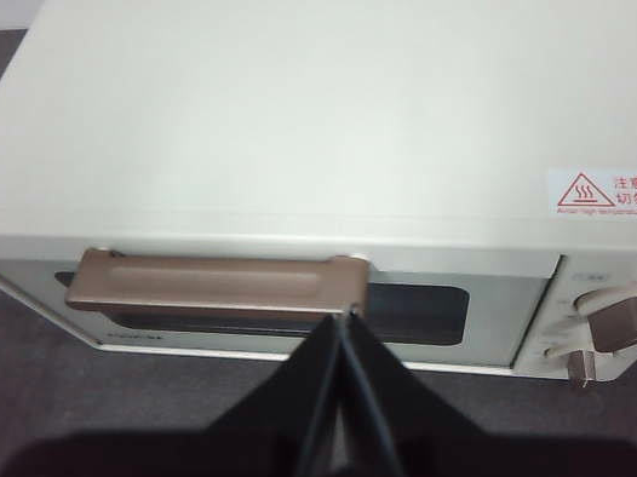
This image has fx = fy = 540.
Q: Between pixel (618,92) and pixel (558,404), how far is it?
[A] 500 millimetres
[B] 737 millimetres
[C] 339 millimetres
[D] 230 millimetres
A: [D] 230 millimetres
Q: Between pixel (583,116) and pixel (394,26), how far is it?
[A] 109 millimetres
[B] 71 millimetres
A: [A] 109 millimetres
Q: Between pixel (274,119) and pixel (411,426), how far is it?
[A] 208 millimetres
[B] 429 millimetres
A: [A] 208 millimetres
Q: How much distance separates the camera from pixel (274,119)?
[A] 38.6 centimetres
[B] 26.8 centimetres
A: [B] 26.8 centimetres
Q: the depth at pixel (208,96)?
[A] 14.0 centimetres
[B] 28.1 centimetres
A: [B] 28.1 centimetres
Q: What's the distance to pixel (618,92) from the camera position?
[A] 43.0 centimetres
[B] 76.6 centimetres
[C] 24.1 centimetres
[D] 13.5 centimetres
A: [C] 24.1 centimetres
